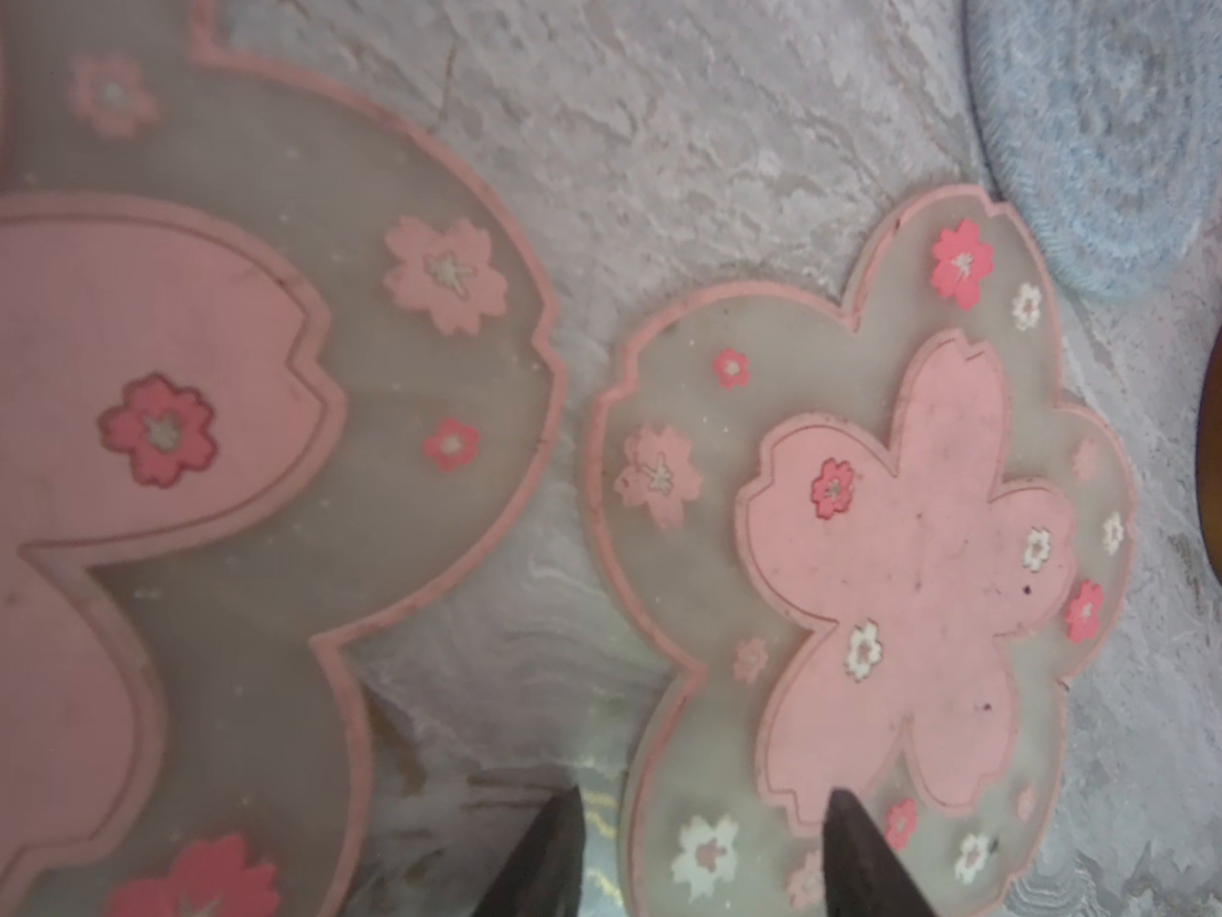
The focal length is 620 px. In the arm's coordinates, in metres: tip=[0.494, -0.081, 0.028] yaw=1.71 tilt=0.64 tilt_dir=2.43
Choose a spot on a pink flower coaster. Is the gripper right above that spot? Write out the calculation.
Pink flower coaster: at (926, 512)
Spot straight below the gripper: (661, 787)
Gap right in the image ≈ 0.063 m
Gap up in the image ≈ 0.041 m
Image right, in the arm's axes = (cos(yaw), sin(yaw)) = (cos(1.71), sin(1.71)) = (-0.139, 0.990)
Image up, in the arm's axes = (-sin(yaw), cos(yaw)) = (-0.990, -0.139)
Move = gap right * image right + gap up * image up = 0.063 * (-0.139, 0.990) + 0.041 * (-0.990, -0.139) = (-0.049, 0.057) m
New position = tip + move = (0.494, -0.081) + (-0.049, 0.057) = (0.445, -0.024) m
Distance to move = sqrt((-0.049)^2 + 0.057^2) = 0.075 m
Lined up (within 0.02 m)? 0.075 >= 0.02, so no
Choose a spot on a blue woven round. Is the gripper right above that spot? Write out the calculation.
Blue woven round: at (1096, 17)
Spot straight below the gripper: (661, 787)
Gap right in the image ≈ 0.107 m
Gap up in the image ≈ 0.145 m
Image right, in the arm's axes = (cos(yaw), sin(yaw)) = (cos(1.71), sin(1.71)) = (-0.139, 0.990)
Image up, in the arm's axes = (-sin(yaw), cos(yaw)) = (-0.990, -0.139)
Move = gap right * image right + gap up * image up = 0.107 * (-0.139, 0.990) + 0.145 * (-0.990, -0.139) = (-0.158, 0.086) m
New position = tip + move = (0.494, -0.081) + (-0.158, 0.086) = (0.336, 0.005) m
Distance to move = sqrt((-0.158)^2 + 0.086^2) = 0.180 m
Lined up (within 0.02 m)? 0.180 >= 0.02, so no
